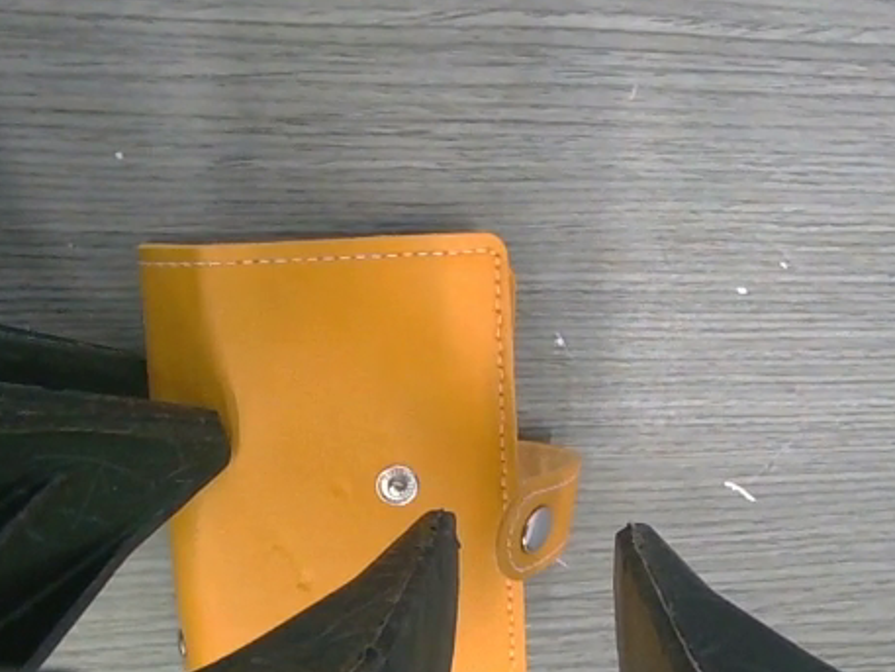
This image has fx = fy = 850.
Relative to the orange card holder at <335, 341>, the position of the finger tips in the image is lower.
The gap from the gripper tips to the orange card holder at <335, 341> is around 6 cm.
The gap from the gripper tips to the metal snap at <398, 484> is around 4 cm.
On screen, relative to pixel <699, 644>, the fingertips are higher.
